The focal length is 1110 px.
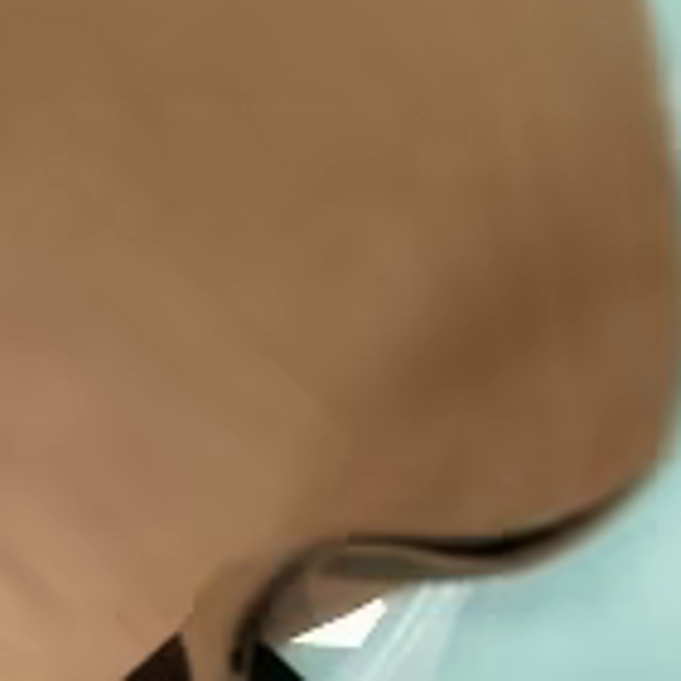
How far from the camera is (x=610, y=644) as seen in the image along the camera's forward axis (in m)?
0.195

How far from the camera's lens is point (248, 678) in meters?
0.165

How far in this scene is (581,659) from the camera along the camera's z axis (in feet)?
0.655

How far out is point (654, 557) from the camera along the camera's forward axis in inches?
7.28
